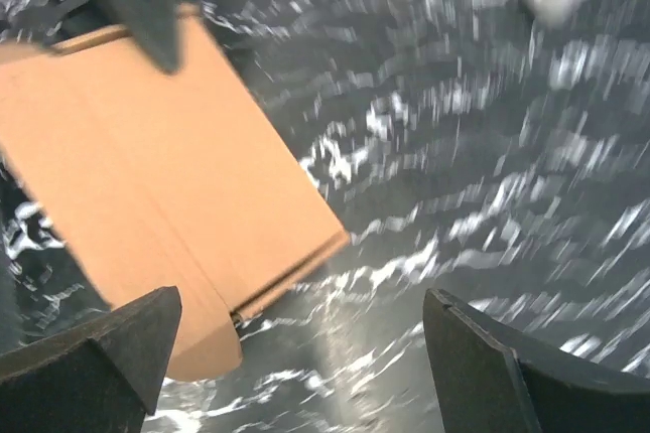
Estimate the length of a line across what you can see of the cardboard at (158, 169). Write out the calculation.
Physical span ~ 18.7 cm
Endpoints: (67, 42), (260, 309)
Apparent span = sqrt((260 - 67)**2 + (309 - 42)**2) = 329 px
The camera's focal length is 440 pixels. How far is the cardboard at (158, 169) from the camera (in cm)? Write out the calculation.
Distance = focal length * physical span / apparent span = 440 * 18.7 / 329 = 25.0 cm
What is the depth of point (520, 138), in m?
0.400
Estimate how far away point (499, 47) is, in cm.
42.0
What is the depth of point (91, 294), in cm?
33.2
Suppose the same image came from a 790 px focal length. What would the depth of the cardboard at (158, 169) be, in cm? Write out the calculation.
Distance = focal length * physical span / apparent span = 790 * 18.7 / 329 = 44.9 cm
